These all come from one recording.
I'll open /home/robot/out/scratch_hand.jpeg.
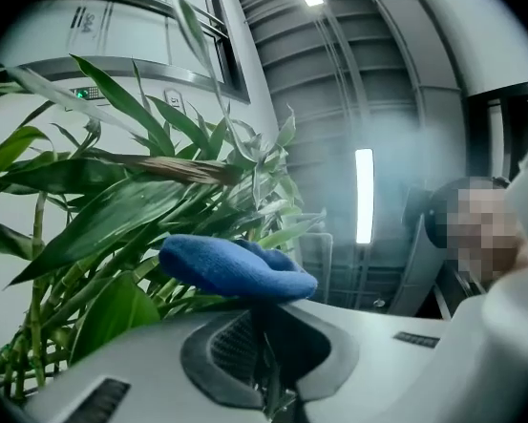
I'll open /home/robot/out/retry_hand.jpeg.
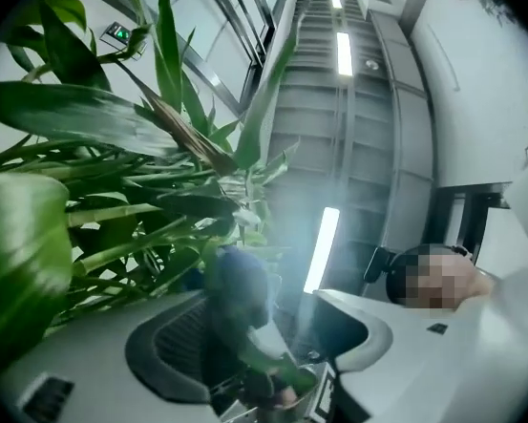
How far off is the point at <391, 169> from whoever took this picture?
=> 1.70 meters
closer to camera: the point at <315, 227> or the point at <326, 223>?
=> the point at <326, 223>
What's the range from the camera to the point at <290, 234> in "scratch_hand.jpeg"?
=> 0.29 meters
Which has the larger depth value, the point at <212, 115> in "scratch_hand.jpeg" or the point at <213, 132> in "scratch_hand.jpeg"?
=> the point at <212, 115> in "scratch_hand.jpeg"
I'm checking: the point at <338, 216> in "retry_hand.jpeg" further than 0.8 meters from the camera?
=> yes
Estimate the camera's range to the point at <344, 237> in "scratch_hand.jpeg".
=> 2.17 meters
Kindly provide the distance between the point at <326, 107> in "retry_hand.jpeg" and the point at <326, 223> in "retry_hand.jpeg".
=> 1.83 meters
